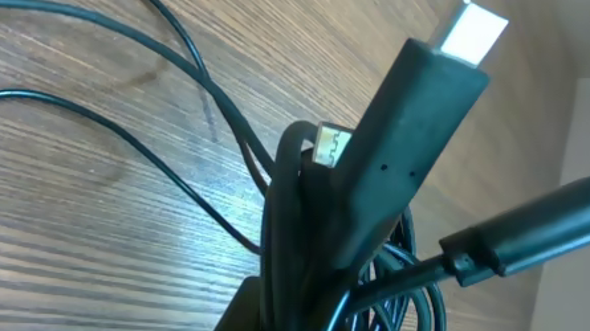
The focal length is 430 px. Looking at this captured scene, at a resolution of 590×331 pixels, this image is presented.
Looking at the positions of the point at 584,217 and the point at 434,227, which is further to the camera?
the point at 434,227

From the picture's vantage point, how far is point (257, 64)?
25.8 cm

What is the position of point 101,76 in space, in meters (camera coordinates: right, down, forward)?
(-0.088, -0.041, 0.193)

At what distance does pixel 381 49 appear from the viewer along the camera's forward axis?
0.35m

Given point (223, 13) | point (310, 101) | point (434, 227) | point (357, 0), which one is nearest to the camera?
point (223, 13)

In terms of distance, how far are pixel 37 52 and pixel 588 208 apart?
194 millimetres

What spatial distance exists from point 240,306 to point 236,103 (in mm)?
185

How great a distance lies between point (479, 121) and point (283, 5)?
34.4 cm

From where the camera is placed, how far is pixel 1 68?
164mm

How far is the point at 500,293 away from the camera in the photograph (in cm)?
65.4

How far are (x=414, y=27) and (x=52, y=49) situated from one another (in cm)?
30.5

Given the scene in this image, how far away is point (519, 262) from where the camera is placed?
0.08 m

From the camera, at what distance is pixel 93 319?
0.20 meters

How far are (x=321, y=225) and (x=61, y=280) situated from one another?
0.15 m

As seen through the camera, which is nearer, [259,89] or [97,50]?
[97,50]

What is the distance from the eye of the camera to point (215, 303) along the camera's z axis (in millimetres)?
259

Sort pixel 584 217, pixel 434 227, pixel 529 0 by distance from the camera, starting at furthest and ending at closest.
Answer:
pixel 529 0, pixel 434 227, pixel 584 217

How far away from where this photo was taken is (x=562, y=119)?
2.660 ft

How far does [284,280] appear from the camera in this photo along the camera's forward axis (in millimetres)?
83

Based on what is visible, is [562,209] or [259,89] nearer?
[562,209]

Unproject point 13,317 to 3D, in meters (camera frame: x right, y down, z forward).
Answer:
(-0.119, 0.064, 0.180)

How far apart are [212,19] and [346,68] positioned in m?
0.12

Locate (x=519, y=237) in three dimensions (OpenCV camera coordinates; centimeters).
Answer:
(4.3, 1.4, 8.3)
